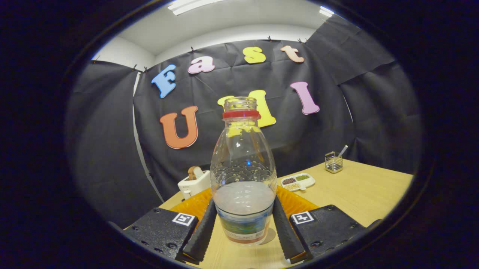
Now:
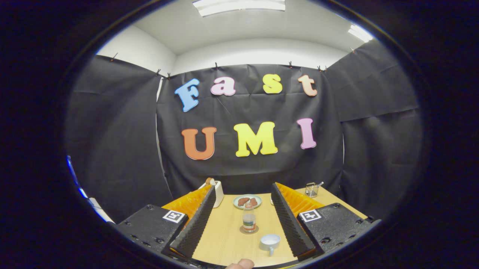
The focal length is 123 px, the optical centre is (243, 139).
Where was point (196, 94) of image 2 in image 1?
[173, 78]
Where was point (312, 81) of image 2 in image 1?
[296, 50]
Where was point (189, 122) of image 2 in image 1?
[168, 107]
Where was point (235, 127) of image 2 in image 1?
[219, 102]
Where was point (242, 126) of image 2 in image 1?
[227, 99]
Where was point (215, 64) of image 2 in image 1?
[191, 48]
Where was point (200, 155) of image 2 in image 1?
[183, 141]
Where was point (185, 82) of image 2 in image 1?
[161, 70]
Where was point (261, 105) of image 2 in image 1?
[245, 75]
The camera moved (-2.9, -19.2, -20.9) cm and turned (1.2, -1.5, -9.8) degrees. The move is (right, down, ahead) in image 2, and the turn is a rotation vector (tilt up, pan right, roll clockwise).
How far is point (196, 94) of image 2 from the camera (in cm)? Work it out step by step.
Same point in image 1: (173, 78)
Lens distortion: too large to triangulate
Estimated depth ~ 105.0 cm
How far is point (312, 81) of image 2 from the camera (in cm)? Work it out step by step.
Same point in image 1: (296, 50)
Lens distortion: too large to triangulate
Estimated depth ~ 105.3 cm
